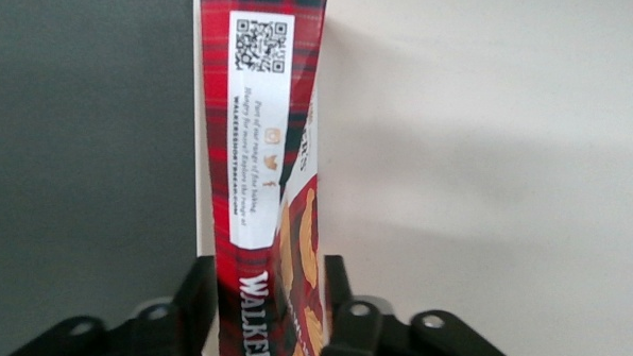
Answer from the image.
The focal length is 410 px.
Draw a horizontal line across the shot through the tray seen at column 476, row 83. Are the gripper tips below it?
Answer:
Yes
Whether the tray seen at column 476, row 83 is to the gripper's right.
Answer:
Yes
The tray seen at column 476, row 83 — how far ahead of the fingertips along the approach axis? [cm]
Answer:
7.4
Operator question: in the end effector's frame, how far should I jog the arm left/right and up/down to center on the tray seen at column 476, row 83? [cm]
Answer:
right 11.2, up 7.2
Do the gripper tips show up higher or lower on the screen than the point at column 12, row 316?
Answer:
Higher
